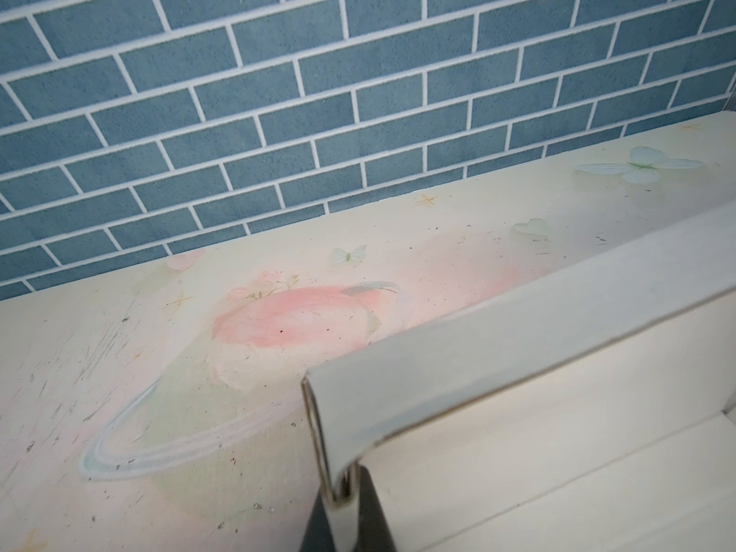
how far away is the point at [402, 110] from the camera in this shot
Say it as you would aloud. Four hundred thirty-nine millimetres.
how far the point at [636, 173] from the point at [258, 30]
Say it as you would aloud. Four hundred sixty-nine millimetres.
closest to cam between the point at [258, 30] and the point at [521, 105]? The point at [258, 30].
